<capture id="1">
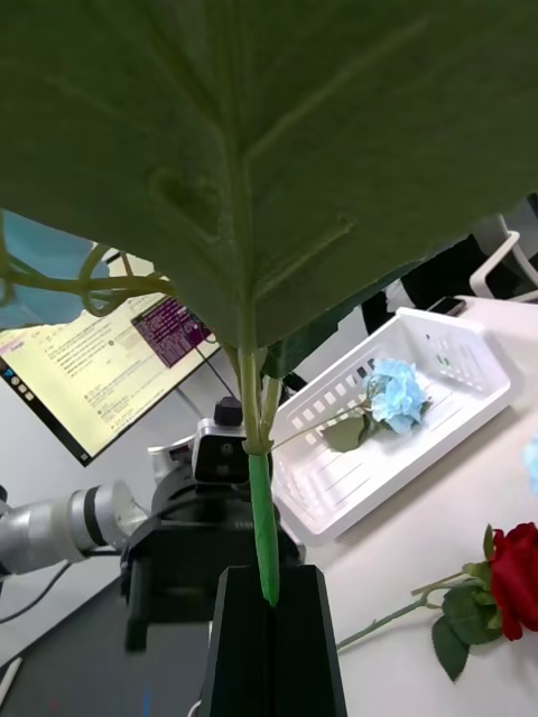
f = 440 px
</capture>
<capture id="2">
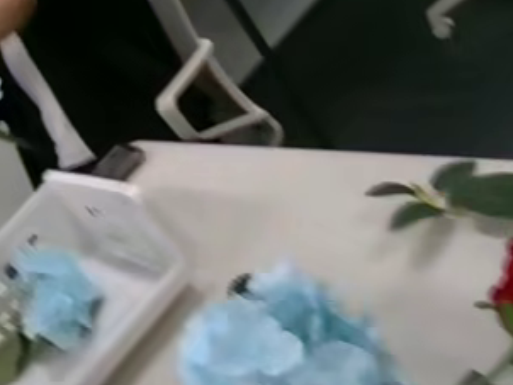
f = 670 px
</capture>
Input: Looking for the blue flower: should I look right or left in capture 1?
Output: Right.
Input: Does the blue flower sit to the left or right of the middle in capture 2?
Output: Left.
